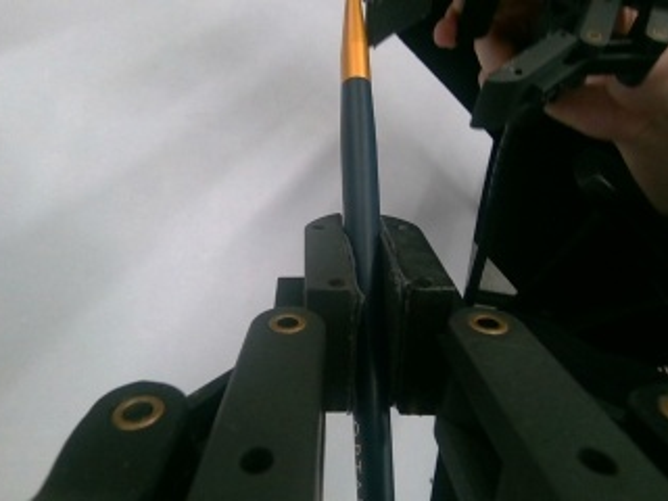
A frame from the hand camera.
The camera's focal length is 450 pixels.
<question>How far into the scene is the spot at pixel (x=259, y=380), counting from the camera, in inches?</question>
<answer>2.4 inches</answer>
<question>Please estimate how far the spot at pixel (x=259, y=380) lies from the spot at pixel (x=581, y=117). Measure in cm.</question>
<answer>29.4 centimeters</answer>
